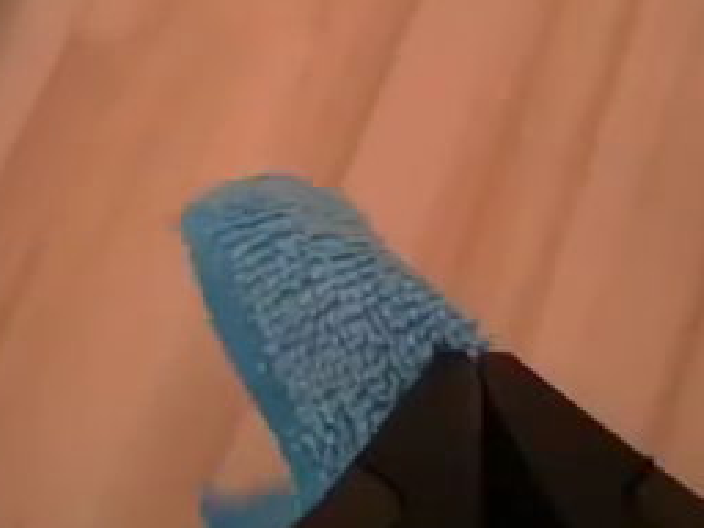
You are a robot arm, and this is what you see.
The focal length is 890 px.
<question>Say which is nearer to the lens: pixel (416, 290) or pixel (31, 72).</question>
<answer>pixel (416, 290)</answer>
<question>Pixel (639, 199): less than 10 in from camera?</question>
<answer>Yes.</answer>
<question>Looking from the camera, how much further away is pixel (378, 67) than pixel (512, 380)? Use inches.</question>
<answer>5.4</answer>
<question>How long would a straight line from pixel (31, 72) to pixel (61, 364) be? Use inches.</question>
<answer>3.3</answer>
<question>Report the depth value at pixel (61, 364). Use inches.</question>
<answer>8.7</answer>
<question>From where this photo was taken, how far away is pixel (6, 122)? Use inches.</question>
<answer>9.7</answer>
<question>What's the length of the vector from pixel (416, 290) to pixel (512, 380)? Use inches.</question>
<answer>1.3</answer>
<question>What distance separates pixel (378, 67) from pixel (6, 122)? Use inches.</question>
<answer>4.0</answer>
